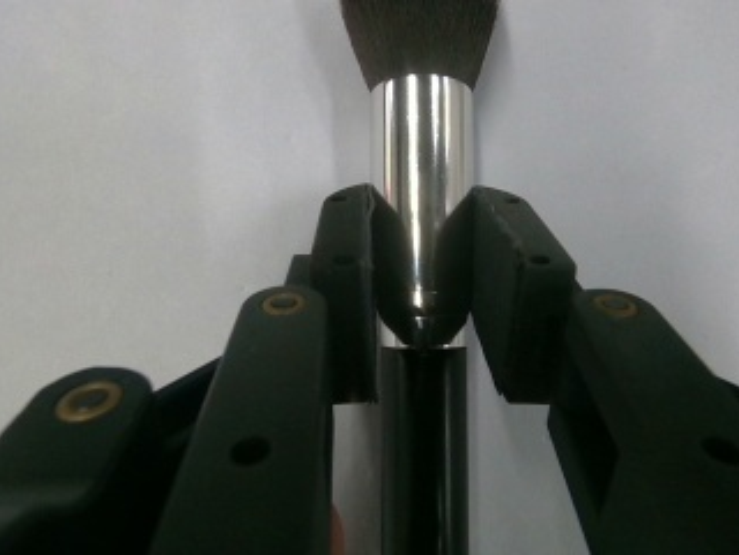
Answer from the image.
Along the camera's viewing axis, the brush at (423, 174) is 0.09 m out.
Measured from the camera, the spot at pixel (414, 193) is 0.09 m away.
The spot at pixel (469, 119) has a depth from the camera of 0.10 m.
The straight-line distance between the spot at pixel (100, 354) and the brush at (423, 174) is 0.08 m.
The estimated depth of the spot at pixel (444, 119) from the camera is 0.09 m.
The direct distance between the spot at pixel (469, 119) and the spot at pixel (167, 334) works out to 0.08 m.
